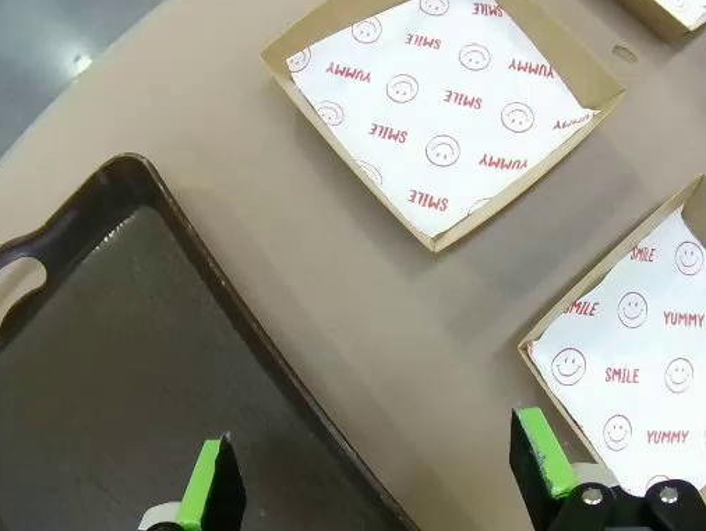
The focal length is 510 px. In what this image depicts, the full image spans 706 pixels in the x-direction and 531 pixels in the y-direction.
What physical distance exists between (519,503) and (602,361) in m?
0.082

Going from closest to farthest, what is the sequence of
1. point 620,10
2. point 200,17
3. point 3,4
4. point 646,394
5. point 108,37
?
1. point 646,394
2. point 620,10
3. point 200,17
4. point 108,37
5. point 3,4

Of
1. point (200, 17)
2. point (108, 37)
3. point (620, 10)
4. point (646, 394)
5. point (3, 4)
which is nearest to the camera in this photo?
point (646, 394)

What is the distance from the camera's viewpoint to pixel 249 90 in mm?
280

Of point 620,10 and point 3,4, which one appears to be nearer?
point 620,10

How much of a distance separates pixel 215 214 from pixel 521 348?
0.567 feet

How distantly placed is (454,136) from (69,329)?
9.78 inches

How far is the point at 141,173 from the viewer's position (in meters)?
0.266

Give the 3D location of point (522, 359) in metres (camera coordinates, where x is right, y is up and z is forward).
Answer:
(0.082, -0.046, 0.233)

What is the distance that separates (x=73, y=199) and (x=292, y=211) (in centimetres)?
13.3

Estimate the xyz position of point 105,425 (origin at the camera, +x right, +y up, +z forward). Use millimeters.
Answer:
(-143, -91, 257)

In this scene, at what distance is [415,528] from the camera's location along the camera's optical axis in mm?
204

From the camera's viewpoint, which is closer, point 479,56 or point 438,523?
point 438,523

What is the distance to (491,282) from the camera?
9.50 inches

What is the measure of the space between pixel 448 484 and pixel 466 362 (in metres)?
0.061

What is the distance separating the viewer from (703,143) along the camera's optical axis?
23.4 cm

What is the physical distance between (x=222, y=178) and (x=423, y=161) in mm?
110

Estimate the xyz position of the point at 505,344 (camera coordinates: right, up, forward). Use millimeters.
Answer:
(74, -38, 235)

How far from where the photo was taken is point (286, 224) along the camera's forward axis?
26.2 cm

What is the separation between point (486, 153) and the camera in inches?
9.91

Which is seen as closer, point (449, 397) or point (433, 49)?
point (449, 397)

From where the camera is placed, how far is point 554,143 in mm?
247

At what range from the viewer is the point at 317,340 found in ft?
0.819
